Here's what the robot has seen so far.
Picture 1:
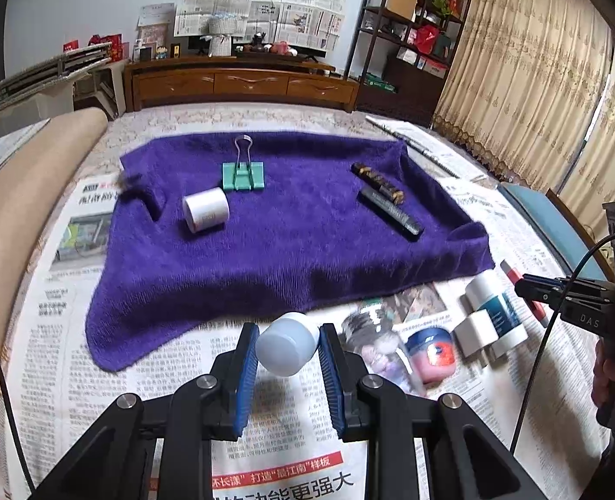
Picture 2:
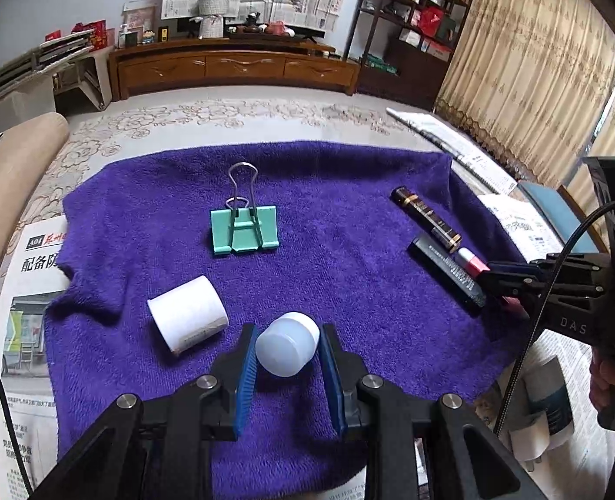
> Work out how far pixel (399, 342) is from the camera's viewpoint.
14.7 cm.
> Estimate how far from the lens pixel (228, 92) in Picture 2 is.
148.4 cm.
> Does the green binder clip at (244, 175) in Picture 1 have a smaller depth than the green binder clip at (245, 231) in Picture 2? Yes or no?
No.
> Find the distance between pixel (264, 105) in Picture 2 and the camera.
35.1 cm.
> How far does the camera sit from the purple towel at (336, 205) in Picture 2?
21.5 cm.
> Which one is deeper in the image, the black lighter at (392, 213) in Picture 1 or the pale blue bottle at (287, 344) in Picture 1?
The black lighter.
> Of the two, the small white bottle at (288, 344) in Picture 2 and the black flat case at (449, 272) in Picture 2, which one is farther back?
The black flat case.
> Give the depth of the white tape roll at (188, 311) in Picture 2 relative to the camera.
10.5 cm.
